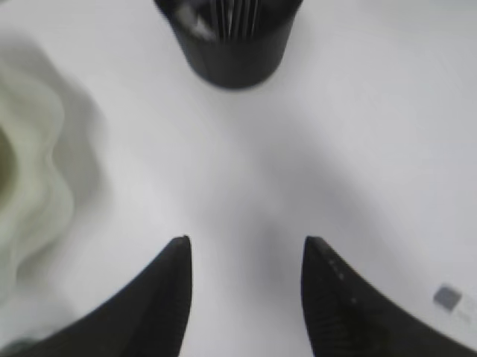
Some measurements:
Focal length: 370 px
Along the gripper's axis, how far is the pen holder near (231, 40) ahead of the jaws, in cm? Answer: 12.0 centimeters
